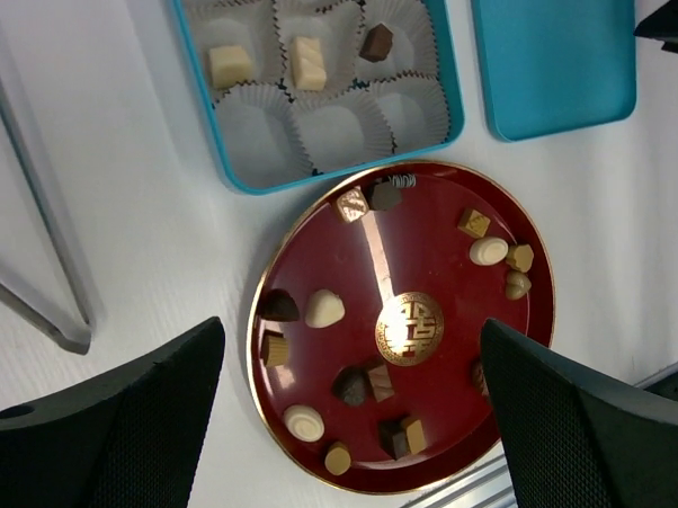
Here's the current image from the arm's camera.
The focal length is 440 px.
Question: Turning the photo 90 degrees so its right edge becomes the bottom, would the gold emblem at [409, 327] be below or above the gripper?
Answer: below

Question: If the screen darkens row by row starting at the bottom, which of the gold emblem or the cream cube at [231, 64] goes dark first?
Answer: the gold emblem

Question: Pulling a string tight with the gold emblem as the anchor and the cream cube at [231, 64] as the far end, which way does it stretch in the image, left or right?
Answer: left

